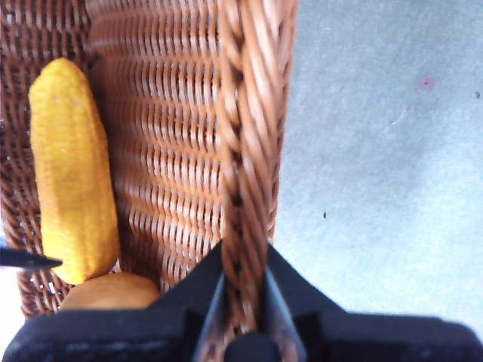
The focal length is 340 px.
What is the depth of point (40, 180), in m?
0.20
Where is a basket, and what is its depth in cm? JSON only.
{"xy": [189, 75], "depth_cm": 17.4}
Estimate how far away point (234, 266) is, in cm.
10.1
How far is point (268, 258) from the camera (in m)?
0.11
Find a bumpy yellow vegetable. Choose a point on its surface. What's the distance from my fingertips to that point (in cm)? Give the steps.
Where the fingertips would meet: at (247, 245), depth ≈ 13.4 cm
Bumpy yellow vegetable: at (68, 135), depth ≈ 19.3 cm
Forward = object depth - fingertip depth = 19.3 - 13.4 = 5.9 cm
Right of the fingertips ≈ -10.1 cm
Down from the fingertips ≈ -5.1 cm
Distance = sqrt(forward^2 + right^2 + down^2) = sqrt(5.9^2 + (-10.1)^2 + (-5.1)^2) = 12.8 cm
